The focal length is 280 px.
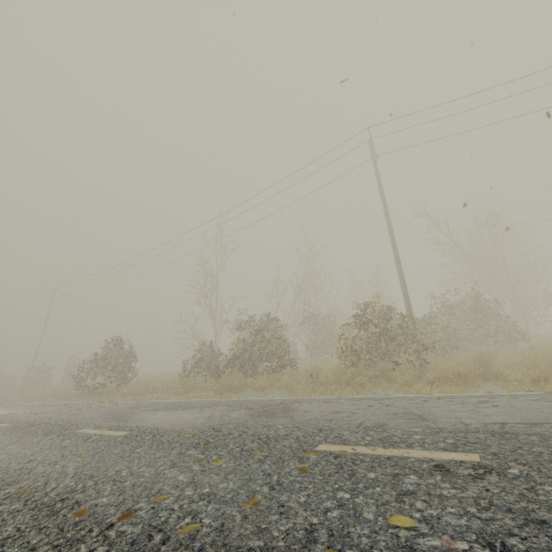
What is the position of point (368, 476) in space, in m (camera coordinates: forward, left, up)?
(2.28, -0.77, -1.66)

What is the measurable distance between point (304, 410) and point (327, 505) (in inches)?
130

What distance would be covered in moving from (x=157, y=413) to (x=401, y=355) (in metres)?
10.7

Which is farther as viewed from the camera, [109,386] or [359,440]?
[109,386]

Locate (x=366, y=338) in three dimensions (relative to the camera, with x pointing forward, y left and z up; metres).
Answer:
(10.22, -3.37, -2.32)

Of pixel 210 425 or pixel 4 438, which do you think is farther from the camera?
pixel 4 438

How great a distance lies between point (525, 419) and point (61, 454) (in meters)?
6.10

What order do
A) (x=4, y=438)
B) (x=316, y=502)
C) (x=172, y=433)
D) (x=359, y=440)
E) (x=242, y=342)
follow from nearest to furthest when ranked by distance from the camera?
1. (x=316, y=502)
2. (x=359, y=440)
3. (x=172, y=433)
4. (x=4, y=438)
5. (x=242, y=342)

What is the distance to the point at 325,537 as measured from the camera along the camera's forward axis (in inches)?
64.2

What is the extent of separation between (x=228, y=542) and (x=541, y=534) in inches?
68.2

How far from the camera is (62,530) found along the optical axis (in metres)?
2.06

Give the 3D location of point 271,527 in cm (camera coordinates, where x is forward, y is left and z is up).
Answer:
(178, 3, -162)

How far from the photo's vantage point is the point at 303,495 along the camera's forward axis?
2.11 meters

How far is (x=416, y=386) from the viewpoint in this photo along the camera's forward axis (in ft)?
22.2

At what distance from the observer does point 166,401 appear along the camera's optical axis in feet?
29.4

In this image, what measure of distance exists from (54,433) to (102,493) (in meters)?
4.05

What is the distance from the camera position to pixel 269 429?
4.01 m

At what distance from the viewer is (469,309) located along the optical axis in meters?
14.9

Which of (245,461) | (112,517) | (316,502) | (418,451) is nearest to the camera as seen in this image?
(316,502)

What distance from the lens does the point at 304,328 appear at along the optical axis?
66.9 feet

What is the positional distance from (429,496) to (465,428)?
1682mm

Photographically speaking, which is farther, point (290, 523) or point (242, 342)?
point (242, 342)

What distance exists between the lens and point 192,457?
10.5ft
